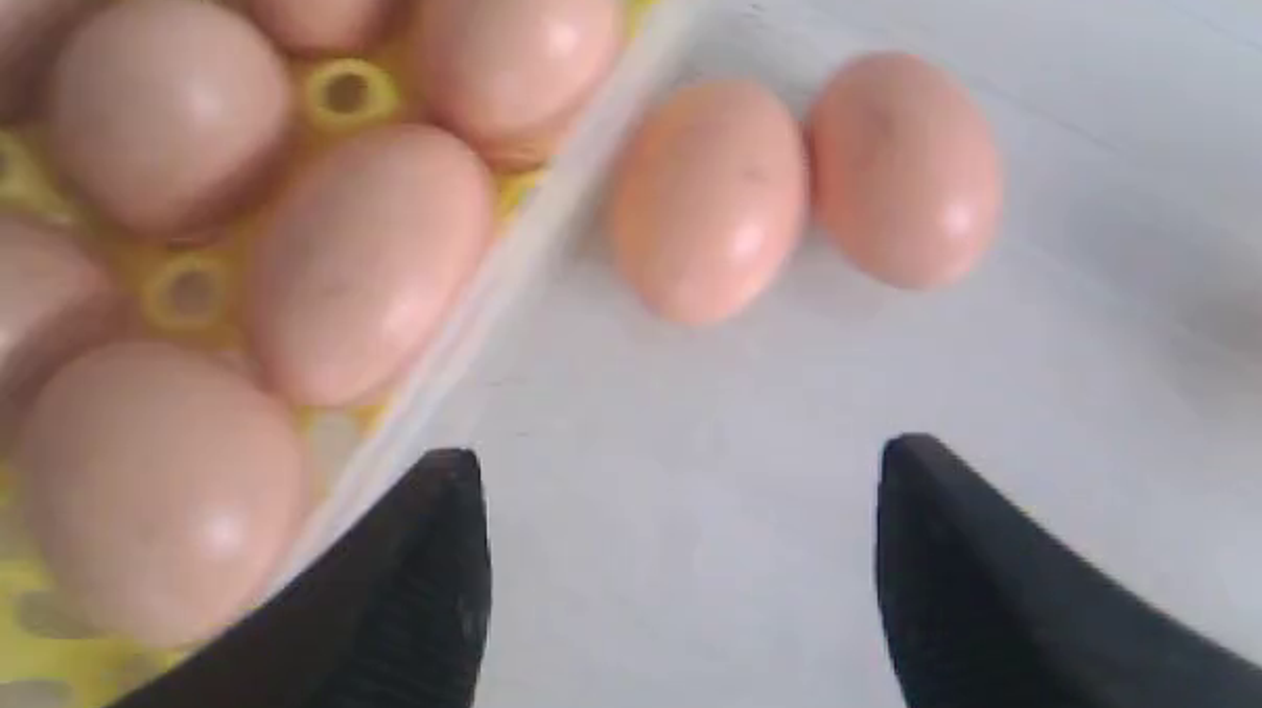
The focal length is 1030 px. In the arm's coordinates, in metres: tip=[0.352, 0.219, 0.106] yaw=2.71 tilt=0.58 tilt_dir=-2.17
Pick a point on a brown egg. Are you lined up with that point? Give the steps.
Brown egg: at (164, 475)
Going straight down, the gripper lands at: (603, 485)
Error right in the image ≈ -0.074 m
Error up in the image ≈ 0.003 m
Image right, in the arm's axes = (cos(yaw), sin(yaw)) = (cos(2.71), sin(2.71)) = (-0.908, 0.418)
Image up, in the arm's axes = (-sin(yaw), cos(yaw)) = (-0.418, -0.908)
Move = error right * image right + error up * image up = -0.074 * (-0.908, 0.418) + 0.003 * (-0.418, -0.908) = (0.066, -0.034) m
Goal = tip + move = (0.352, 0.219) + (0.066, -0.034) = (0.418, 0.185) m
Distance to move = sqrt(0.066^2 + (-0.034)^2) = 0.074 m
Lined up (within 0.02 m)? 0.074 >= 0.02, so no
